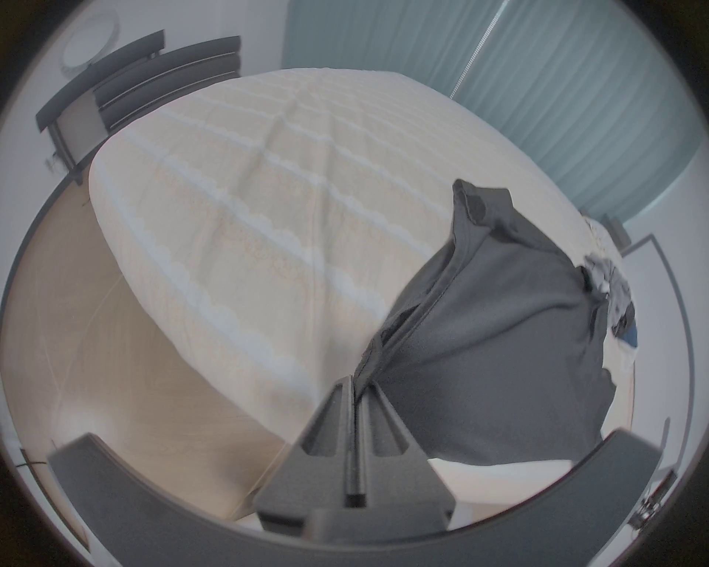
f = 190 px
What's the distance between the spot at pixel (x=493, y=209) and the spot at pixel (x=253, y=248)? I need it in centimeters. -> 26.2
what is distance of the spot at pixel (x=504, y=168) to the camera
I need it in centimeters. -> 37.9
Roughly how far is the spot at pixel (x=326, y=187) from the spot at pixel (x=504, y=168) in the actual scene? I need it in centimeters. -> 52.1
Tell me how far it is between the spot at pixel (x=424, y=133) and the spot at pixel (x=493, y=137). I need it in centimeters. -> 59.3
Report the depth value at the spot at pixel (x=220, y=134). I need it in centimeters. -> 17.9
